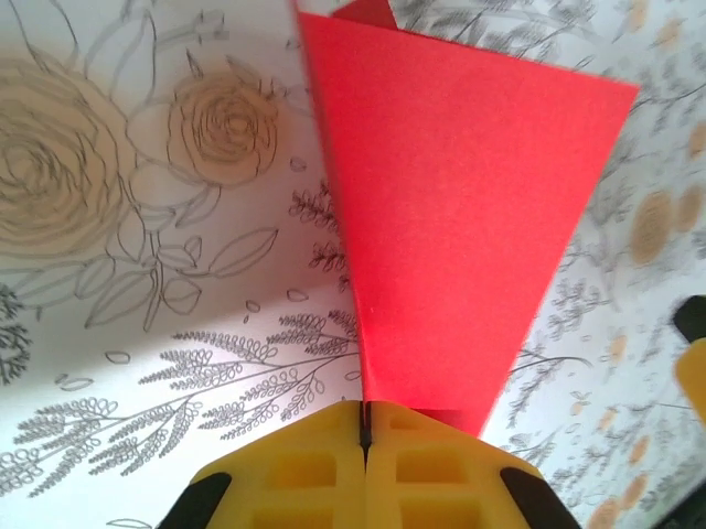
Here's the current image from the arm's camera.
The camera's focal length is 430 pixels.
Input: Who's closer to the camera, the point at (202, 326) or the point at (523, 34)?
Output: the point at (202, 326)
Input: Who's closer to the camera, the point at (319, 360) or the point at (60, 189)?
Output: the point at (60, 189)
Input: Who's closer to the camera, the point at (115, 265) or the point at (277, 299)?
Output: the point at (115, 265)
